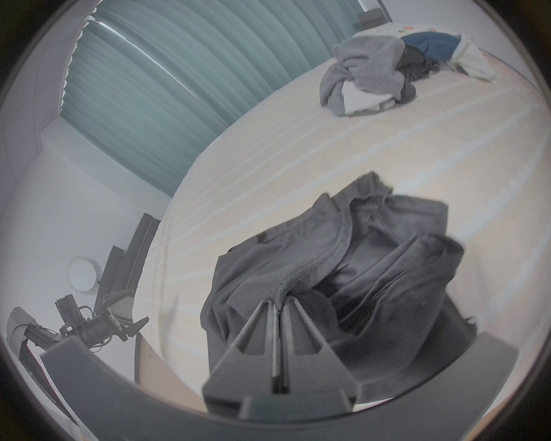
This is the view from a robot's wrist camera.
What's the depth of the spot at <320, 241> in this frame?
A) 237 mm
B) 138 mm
B
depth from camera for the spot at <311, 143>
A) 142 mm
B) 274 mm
B
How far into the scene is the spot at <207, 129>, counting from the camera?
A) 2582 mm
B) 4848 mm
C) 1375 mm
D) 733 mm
C
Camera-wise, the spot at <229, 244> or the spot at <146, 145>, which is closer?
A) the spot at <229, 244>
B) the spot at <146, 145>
A
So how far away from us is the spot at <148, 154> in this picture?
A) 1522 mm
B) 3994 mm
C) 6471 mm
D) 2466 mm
A
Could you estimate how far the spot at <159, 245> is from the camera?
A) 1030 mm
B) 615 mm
B
